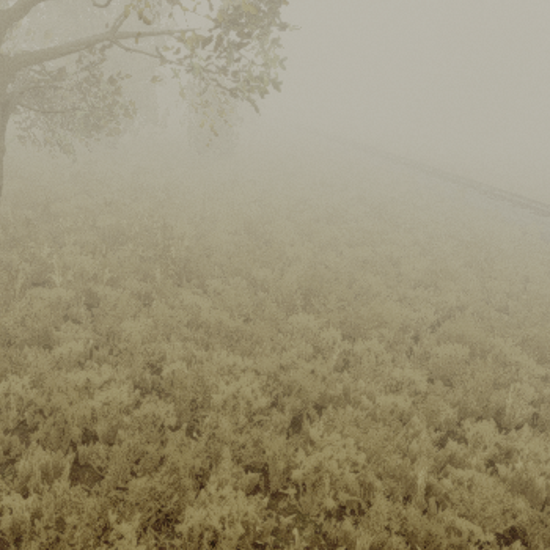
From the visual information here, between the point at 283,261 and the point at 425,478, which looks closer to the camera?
the point at 425,478

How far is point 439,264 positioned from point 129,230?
7319 mm

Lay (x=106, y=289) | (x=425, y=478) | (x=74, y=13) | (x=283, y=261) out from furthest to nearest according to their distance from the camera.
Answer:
(x=74, y=13) > (x=283, y=261) > (x=106, y=289) > (x=425, y=478)

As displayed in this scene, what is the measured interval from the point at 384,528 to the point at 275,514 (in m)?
1.02

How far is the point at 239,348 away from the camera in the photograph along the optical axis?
7218mm

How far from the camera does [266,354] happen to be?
7.21m

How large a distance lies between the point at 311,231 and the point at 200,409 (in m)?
8.39

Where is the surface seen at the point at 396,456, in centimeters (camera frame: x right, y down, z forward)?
(125, 189, 547)

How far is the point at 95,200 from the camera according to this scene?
13128 millimetres

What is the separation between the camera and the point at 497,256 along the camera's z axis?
1470 cm

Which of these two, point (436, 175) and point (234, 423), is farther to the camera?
point (436, 175)

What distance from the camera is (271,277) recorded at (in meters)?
9.73

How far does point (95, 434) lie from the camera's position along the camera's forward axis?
5498 mm

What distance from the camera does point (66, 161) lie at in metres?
16.7

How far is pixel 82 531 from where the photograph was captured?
3.80 meters

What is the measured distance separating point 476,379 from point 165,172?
515 inches

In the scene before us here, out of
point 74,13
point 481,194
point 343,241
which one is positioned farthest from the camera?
point 481,194

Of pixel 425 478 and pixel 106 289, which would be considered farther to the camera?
pixel 106 289

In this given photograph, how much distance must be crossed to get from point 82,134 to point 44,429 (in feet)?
30.7

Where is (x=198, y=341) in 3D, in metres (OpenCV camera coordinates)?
(-1.15, 0.97, 7.38)

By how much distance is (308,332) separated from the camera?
8.11m

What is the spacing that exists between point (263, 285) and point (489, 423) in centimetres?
464

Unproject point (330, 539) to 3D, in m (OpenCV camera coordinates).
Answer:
(0.50, 2.47, 4.88)
